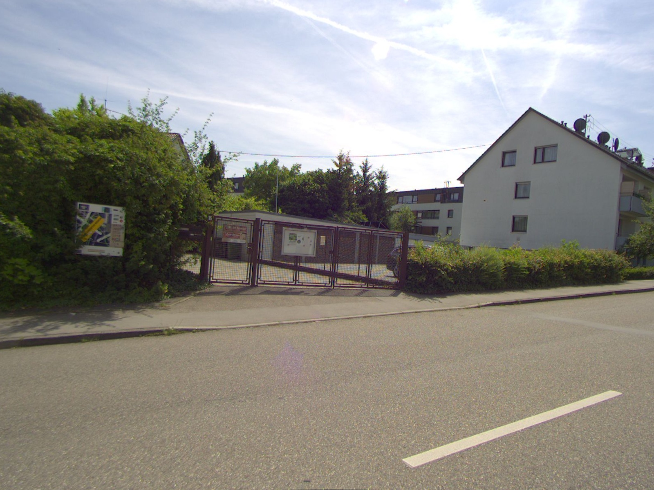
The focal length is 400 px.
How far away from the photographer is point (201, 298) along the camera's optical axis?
8.89 m

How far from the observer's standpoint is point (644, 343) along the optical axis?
6.37m

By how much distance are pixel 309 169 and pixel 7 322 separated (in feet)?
104

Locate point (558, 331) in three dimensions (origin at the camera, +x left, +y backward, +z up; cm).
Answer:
(-421, -724, -151)

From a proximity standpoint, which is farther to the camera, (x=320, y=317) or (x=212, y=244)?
(x=212, y=244)

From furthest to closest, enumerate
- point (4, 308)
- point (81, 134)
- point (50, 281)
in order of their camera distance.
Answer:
point (81, 134)
point (50, 281)
point (4, 308)

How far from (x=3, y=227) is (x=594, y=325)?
11.5m

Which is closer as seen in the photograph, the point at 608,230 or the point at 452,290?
the point at 452,290

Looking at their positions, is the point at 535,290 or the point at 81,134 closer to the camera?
the point at 81,134

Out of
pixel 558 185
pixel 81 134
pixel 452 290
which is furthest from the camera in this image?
pixel 558 185

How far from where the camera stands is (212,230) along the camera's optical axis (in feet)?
32.7

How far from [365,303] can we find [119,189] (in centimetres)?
598

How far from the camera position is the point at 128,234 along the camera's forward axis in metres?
8.80

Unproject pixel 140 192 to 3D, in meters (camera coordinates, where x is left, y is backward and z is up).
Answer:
(3.81, -8.33, 1.04)

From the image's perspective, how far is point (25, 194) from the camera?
8.02 m

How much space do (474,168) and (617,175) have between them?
36.2ft

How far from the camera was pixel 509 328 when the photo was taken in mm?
7378

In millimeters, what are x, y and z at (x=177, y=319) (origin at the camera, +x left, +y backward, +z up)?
(2683, -7247, -1278)

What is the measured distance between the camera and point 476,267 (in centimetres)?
1241

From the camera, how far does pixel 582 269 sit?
607 inches

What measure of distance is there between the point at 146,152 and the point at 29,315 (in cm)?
388

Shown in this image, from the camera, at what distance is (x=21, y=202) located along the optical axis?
26.2 ft

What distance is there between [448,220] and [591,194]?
40.8 m
